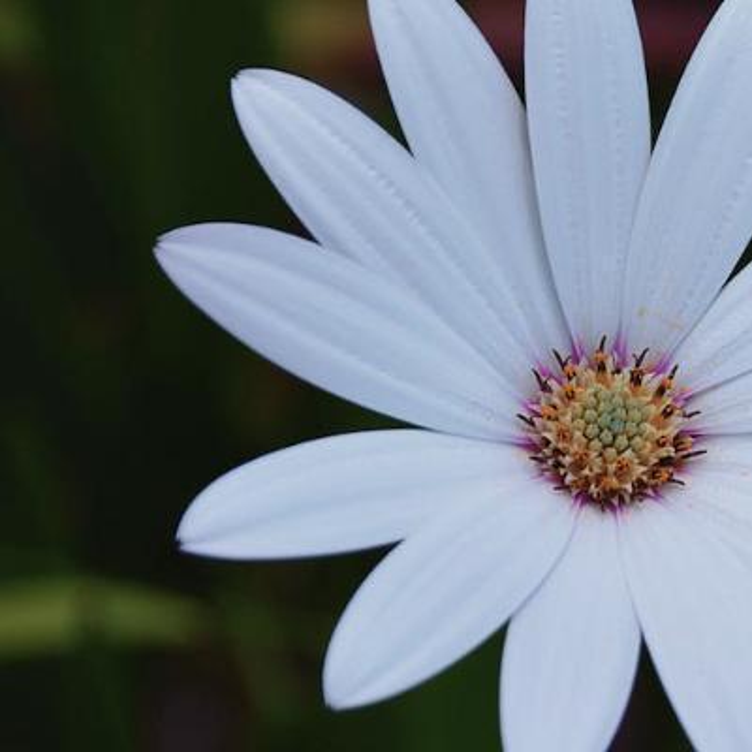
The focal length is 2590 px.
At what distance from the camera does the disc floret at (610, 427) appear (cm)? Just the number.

17.5

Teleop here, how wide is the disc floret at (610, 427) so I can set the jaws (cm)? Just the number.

1.2

